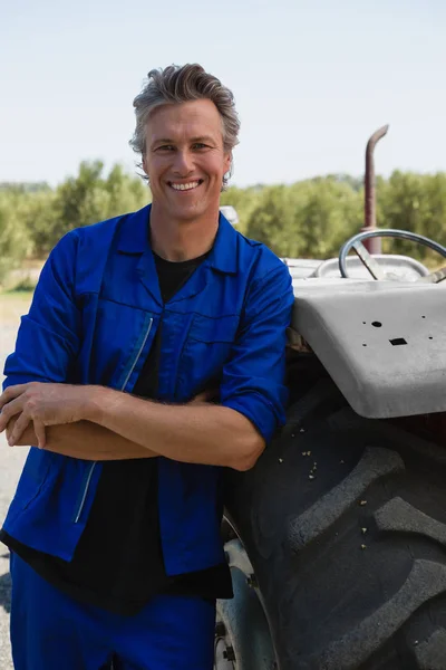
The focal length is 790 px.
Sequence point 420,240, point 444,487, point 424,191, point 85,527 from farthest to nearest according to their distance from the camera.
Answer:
point 424,191 > point 420,240 > point 85,527 > point 444,487

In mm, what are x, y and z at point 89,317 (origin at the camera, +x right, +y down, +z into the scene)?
(-272, -35, 1612)

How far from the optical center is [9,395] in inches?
59.9

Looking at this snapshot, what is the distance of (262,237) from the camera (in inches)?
852

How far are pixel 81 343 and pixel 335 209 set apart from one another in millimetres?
20494

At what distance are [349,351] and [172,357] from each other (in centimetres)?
45

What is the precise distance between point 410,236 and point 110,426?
170 cm

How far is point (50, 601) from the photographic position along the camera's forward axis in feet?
5.49

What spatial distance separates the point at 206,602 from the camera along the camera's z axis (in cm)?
169

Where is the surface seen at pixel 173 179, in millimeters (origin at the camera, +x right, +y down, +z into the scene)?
(-103, -323, 1640)

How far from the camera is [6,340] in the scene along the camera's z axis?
970 cm

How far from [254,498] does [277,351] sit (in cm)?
29

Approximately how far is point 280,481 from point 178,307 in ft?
1.36

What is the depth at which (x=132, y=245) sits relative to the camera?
1692 mm

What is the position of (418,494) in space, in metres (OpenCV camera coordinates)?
(0.32, 0.26, 1.29)

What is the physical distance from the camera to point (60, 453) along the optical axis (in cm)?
160

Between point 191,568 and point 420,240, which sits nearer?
point 191,568

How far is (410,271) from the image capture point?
12.0 feet

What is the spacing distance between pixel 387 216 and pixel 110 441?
1999 cm

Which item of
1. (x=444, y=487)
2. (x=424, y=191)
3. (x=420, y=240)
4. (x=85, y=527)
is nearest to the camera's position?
(x=444, y=487)

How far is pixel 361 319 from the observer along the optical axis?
1325mm

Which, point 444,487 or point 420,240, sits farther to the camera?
point 420,240

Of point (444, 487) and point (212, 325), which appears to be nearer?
point (444, 487)
